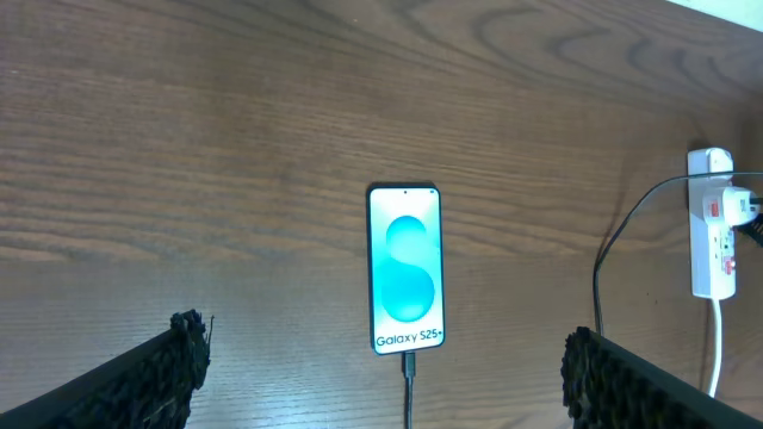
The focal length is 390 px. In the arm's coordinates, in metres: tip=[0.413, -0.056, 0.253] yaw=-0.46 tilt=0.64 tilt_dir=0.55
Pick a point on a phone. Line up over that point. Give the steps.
Phone: at (407, 291)
Going straight down, the gripper lands at: (270, 273)
Offset right in the picture ≈ 0.126 m
Offset up in the picture ≈ -0.018 m
Picture right, in the arm's axes = (cos(yaw), sin(yaw)) = (cos(-0.46), sin(-0.46)) = (0.896, -0.444)
Picture up, in the arm's axes = (-sin(yaw), cos(yaw)) = (0.444, 0.896)
Move = offset right * picture right + offset up * picture up = 0.126 * (0.896, -0.444) + (-0.018) * (0.444, 0.896) = (0.105, -0.072) m
New position = tip + move = (0.413, -0.056) + (0.105, -0.072) = (0.518, -0.128) m
Length of the move = sqrt(0.105^2 + (-0.072)^2) = 0.127 m
Lined up already (within 0.02 m)? 0.127 >= 0.02, so no
